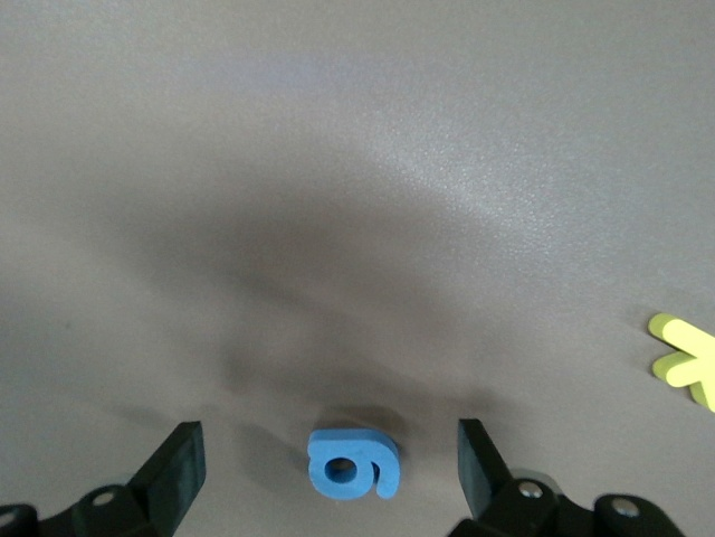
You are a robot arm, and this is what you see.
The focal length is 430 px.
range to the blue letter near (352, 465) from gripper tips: 16 mm
